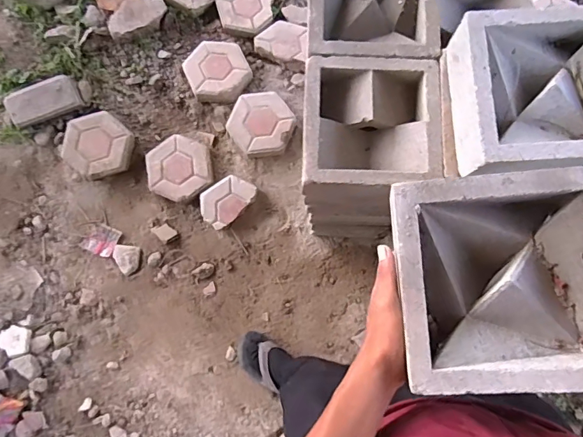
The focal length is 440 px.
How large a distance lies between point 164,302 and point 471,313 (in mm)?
1147

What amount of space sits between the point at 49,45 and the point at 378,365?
1.511 metres

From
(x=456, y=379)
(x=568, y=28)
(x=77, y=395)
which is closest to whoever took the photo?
(x=456, y=379)

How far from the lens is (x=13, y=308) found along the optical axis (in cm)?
141.2

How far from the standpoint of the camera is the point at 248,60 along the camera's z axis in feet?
4.795

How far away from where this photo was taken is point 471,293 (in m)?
0.470

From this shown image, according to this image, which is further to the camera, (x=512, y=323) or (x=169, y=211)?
(x=169, y=211)

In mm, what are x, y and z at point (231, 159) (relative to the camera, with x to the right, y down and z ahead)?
(-193, -195, 1451)

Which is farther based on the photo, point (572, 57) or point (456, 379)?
point (572, 57)

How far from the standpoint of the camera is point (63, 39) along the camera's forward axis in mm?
1446

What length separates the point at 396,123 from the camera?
0.667 meters

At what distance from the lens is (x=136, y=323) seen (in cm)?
141.8

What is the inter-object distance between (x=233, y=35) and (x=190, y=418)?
1.228 metres

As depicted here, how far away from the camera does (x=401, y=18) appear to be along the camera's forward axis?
0.677 m

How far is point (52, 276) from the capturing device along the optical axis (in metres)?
1.432

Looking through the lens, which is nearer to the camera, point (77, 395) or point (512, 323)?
point (512, 323)

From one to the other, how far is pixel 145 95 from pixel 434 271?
1293 millimetres

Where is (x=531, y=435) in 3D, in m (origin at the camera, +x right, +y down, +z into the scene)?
(0.242, 0.218, 0.452)

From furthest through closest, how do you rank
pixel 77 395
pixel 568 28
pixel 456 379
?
pixel 77 395 > pixel 568 28 > pixel 456 379

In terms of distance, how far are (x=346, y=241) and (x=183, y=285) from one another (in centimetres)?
53.3

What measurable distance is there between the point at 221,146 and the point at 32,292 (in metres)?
0.730

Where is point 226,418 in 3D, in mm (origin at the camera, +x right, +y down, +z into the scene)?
(-187, 584, 1358)

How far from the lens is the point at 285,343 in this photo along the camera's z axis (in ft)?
4.578
